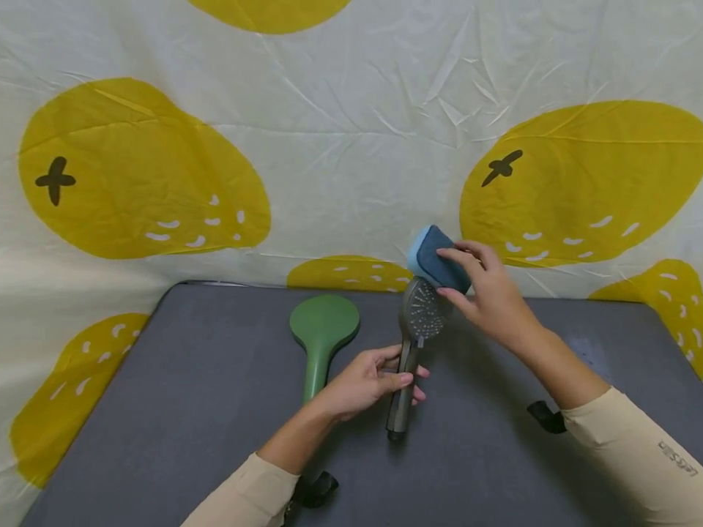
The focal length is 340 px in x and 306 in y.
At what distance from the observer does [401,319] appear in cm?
45.1

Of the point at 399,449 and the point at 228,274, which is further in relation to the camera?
the point at 228,274

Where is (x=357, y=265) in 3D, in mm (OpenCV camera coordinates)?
(13, 5, 644)

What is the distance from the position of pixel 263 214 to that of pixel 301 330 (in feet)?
0.763

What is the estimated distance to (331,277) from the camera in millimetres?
684

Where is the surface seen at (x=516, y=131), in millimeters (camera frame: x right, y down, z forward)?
(203, -180, 406)

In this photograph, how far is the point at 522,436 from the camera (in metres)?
0.502

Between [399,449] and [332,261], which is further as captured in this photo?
[332,261]

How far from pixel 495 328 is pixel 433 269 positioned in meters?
0.105

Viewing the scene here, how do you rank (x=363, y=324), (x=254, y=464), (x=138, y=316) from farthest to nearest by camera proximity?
(x=363, y=324) → (x=138, y=316) → (x=254, y=464)

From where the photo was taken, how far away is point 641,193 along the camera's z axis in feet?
1.483

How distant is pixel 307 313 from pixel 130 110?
16.52 inches

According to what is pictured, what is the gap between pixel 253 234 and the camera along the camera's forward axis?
0.614 metres

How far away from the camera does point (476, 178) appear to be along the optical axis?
45.8 cm

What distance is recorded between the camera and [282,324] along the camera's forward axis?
67.0cm

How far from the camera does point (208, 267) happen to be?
724 mm

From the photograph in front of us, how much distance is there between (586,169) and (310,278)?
50.7 centimetres

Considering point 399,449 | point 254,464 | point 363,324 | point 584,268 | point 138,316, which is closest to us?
point 254,464

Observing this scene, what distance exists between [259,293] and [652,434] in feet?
2.145

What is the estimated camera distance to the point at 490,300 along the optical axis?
38.8 cm

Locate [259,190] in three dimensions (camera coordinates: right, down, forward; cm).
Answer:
(-13.6, -12.1, 52.4)

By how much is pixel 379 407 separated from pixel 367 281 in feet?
0.855

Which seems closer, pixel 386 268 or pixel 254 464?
pixel 254 464
